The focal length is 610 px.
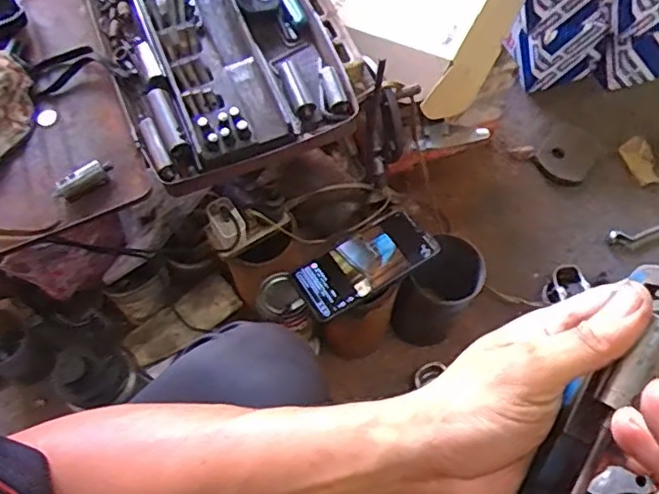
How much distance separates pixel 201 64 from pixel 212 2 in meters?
0.109

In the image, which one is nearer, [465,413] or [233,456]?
[465,413]

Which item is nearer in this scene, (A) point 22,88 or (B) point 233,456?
(B) point 233,456

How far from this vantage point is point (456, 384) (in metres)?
0.272

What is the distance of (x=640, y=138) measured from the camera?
1.011 m

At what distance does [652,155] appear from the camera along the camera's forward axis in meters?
0.994

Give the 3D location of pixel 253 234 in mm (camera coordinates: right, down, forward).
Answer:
(-95, -16, 760)

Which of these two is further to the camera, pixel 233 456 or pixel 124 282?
pixel 124 282

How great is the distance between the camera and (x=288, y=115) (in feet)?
1.872

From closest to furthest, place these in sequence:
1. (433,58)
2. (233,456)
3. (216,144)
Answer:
(233,456)
(216,144)
(433,58)

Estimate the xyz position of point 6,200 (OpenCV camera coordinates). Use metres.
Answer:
(-0.321, -0.046, 0.601)

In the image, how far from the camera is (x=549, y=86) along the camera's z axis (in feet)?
3.488

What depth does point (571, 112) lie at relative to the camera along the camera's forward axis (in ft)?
3.428

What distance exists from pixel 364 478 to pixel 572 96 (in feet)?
3.137

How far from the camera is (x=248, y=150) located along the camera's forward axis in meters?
0.568

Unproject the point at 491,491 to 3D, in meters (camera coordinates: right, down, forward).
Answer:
(0.073, 0.110, 0.272)

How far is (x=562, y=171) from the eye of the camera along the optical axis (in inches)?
38.97

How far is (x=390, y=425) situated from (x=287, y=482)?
0.199 ft

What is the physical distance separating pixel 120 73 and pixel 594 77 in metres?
0.820

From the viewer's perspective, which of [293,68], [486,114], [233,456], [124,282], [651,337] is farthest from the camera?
[486,114]

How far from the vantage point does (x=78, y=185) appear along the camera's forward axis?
0.571 m

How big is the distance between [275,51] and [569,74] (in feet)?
2.105

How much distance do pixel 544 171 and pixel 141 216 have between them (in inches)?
25.10
